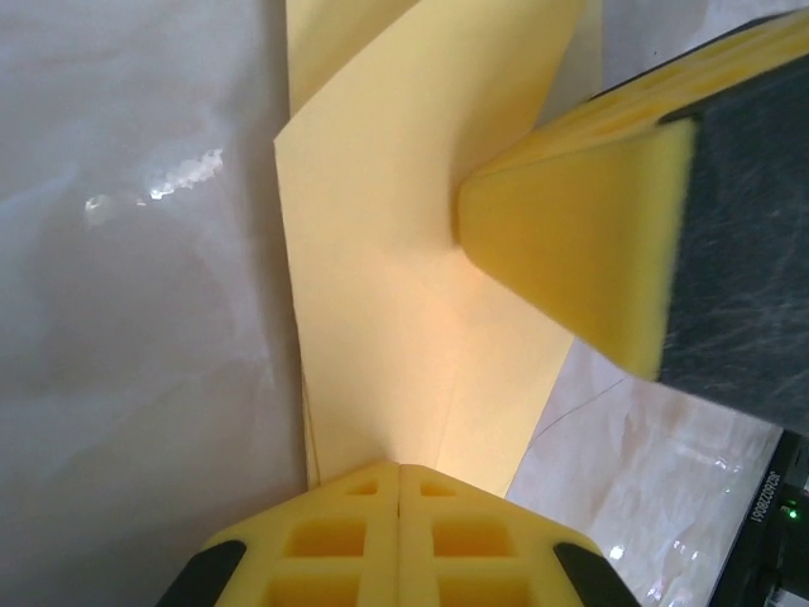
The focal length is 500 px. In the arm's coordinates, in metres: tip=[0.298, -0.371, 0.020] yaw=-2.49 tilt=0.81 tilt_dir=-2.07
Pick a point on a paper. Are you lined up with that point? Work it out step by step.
Paper: at (405, 291)
Where the gripper would land if lowered vertically: (389, 483)
Gap right in the picture ≈ 0.003 m
Gap up in the picture ≈ 0.037 m
Picture right, in the arm's axes = (cos(yaw), sin(yaw)) = (cos(-2.49), sin(-2.49)) = (-0.795, -0.606)
Picture up, in the arm's axes = (-sin(yaw), cos(yaw)) = (0.606, -0.795)
Move = gap right * picture right + gap up * picture up = 0.003 * (-0.795, -0.606) + 0.037 * (0.606, -0.795) = (0.020, -0.031) m
New position = tip + move = (0.298, -0.371) + (0.020, -0.031) = (0.318, -0.402) m
Distance to move = sqrt(0.020^2 + (-0.031)^2) = 0.037 m
Lined up (within 0.02 m)? 0.037 >= 0.02, so no
